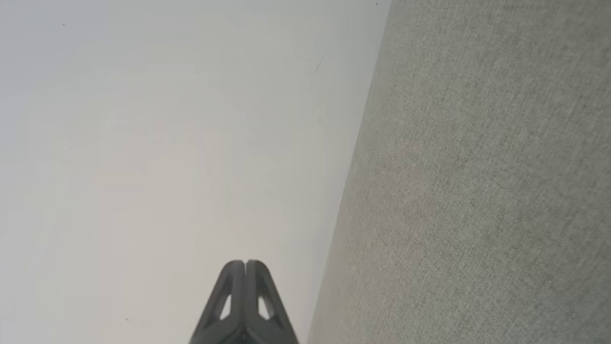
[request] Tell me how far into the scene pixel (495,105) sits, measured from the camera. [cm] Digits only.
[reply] 20.2
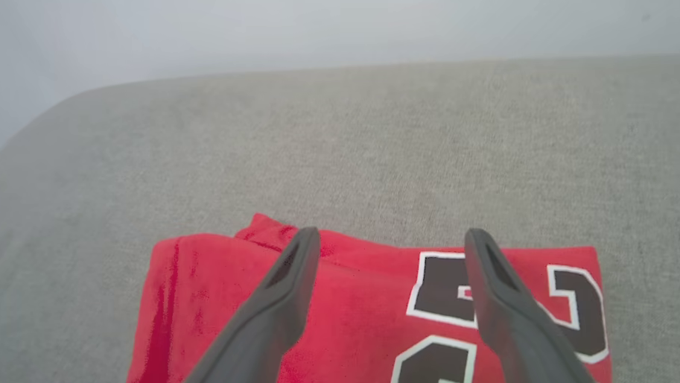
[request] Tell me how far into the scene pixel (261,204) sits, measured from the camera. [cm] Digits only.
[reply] 28.9
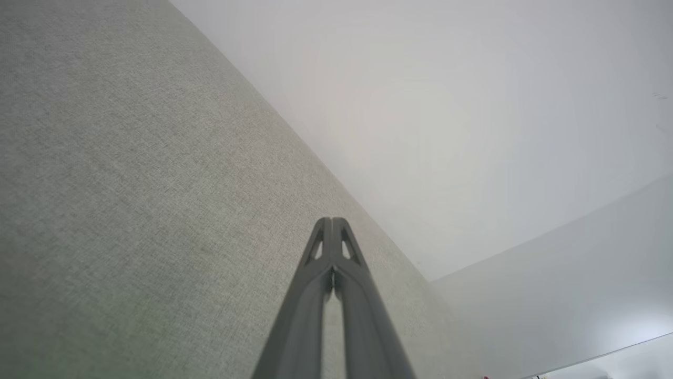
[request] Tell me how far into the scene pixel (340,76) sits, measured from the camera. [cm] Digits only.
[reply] 55.8
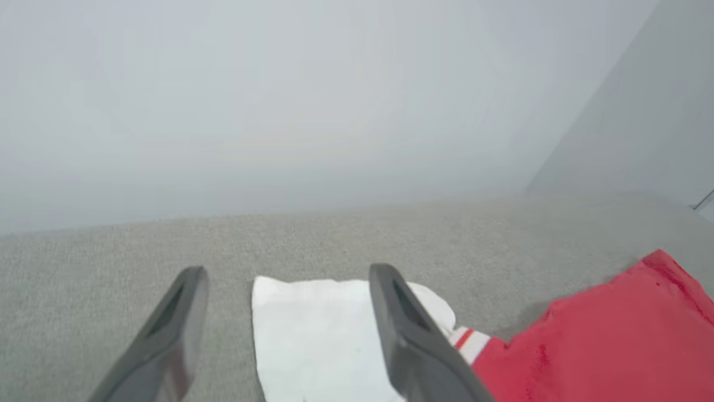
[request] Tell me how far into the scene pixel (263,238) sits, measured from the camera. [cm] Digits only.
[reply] 34.0
